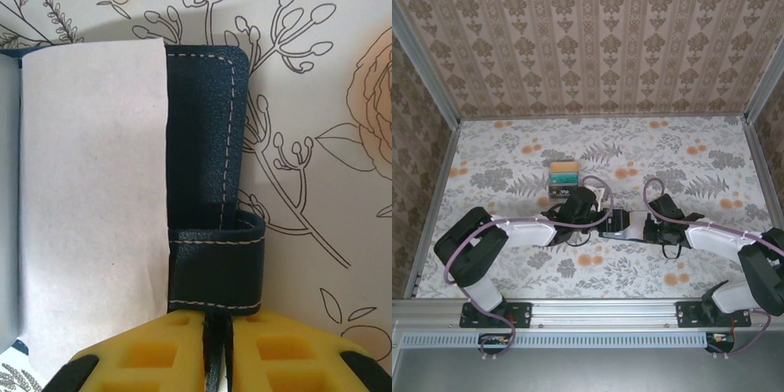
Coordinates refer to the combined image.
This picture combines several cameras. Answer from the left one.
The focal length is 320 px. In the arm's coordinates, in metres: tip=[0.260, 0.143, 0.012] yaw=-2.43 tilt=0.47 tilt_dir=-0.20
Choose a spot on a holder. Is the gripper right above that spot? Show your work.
Holder: at (203, 162)
Where the gripper would land: (218, 317)
Error right in the image ≈ -0.001 m
Error up in the image ≈ 0.045 m
Image right, in the arm's axes = (cos(yaw), sin(yaw)) = (cos(-2.43), sin(-2.43)) = (-0.757, -0.653)
Image up, in the arm's axes = (-sin(yaw), cos(yaw)) = (0.653, -0.757)
Move = error right × image right + error up × image up = -0.001 × (-0.757, -0.653) + 0.045 × (0.653, -0.757) = (0.030, -0.033) m
New position = tip + move = (0.260, 0.143) + (0.030, -0.033) = (0.290, 0.110) m
Length of the move = √(0.030² + (-0.033)²) = 0.045 m
Lined up (within 0.02 m)? 0.045 ≥ 0.02, so no
